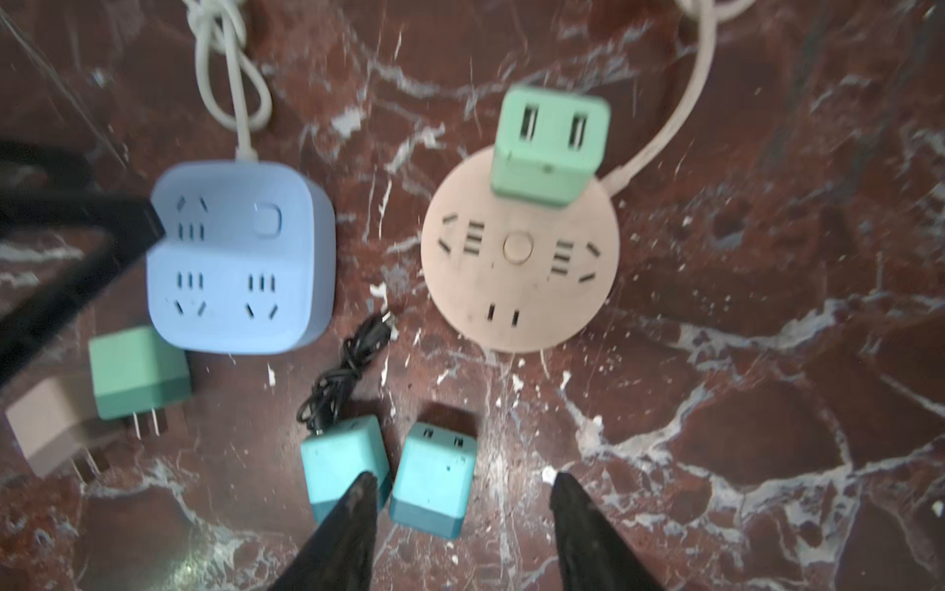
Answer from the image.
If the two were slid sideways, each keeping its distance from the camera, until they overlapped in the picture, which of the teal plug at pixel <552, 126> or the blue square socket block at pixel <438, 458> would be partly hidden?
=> The blue square socket block
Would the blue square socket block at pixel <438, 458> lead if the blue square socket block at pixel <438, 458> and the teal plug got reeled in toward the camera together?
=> No
